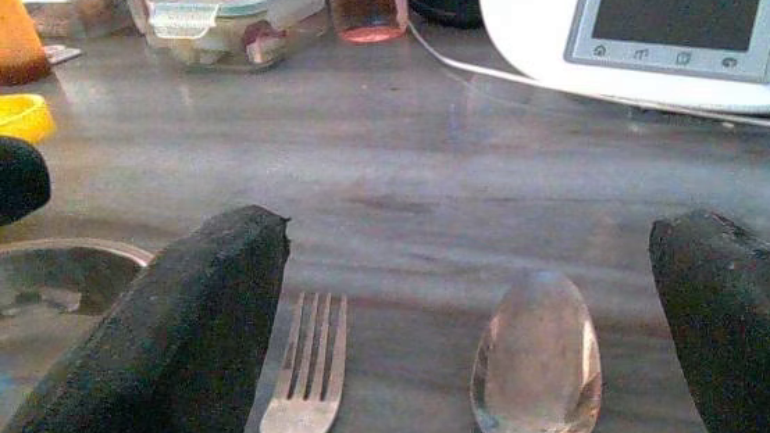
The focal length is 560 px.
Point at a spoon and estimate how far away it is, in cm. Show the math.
Pixel: (535, 368)
Edge pixels: (473, 409), (599, 409)
Apparent size = 599 - 473 = 126 px
Real size ≈ 4.0 cm
Distance = focal length * real size / apparent size = 560 * 4.0 / 126 = 17.8 cm
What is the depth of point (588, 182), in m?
0.30
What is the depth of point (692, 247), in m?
0.09
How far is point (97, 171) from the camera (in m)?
0.35
